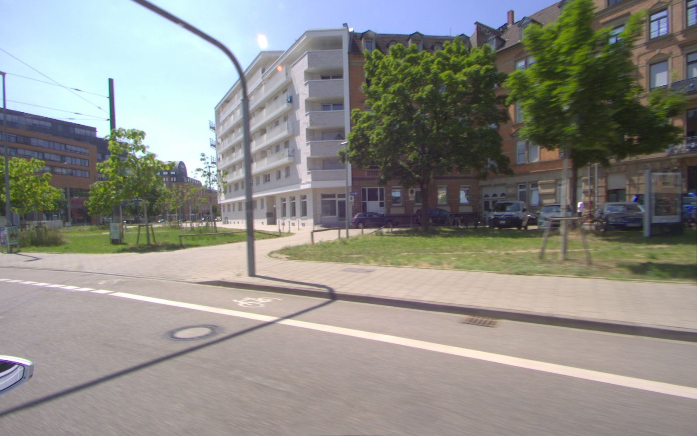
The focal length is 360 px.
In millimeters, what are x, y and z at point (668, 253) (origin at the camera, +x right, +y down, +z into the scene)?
(8649, 761, 9638)

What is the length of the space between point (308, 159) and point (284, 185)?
639 centimetres

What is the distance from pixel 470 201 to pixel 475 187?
4.97 ft

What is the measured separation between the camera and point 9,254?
54.3 ft

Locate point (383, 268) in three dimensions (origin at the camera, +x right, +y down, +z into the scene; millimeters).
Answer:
(894, 1098, 9345)

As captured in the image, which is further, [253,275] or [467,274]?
[253,275]

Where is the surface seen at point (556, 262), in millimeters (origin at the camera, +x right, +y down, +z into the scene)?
(5034, 879, 8658)

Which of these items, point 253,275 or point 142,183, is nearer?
point 253,275

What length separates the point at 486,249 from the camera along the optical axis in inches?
492

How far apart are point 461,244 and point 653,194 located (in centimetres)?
667

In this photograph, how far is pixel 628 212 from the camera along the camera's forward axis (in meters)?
17.1

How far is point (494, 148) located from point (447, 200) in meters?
15.5

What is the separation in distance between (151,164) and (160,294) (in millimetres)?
14356

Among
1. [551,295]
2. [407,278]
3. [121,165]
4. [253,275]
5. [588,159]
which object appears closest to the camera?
[551,295]

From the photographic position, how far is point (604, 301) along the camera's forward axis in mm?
5693

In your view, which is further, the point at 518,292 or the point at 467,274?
the point at 467,274

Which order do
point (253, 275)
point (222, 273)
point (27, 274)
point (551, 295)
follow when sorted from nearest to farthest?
1. point (551, 295)
2. point (253, 275)
3. point (222, 273)
4. point (27, 274)

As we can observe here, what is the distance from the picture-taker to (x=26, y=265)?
522 inches

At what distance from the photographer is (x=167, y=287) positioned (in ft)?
27.3

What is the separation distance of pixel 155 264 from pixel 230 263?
281cm

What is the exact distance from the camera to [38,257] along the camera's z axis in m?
15.4

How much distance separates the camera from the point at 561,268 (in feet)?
26.6

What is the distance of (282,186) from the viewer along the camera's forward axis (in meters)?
41.6
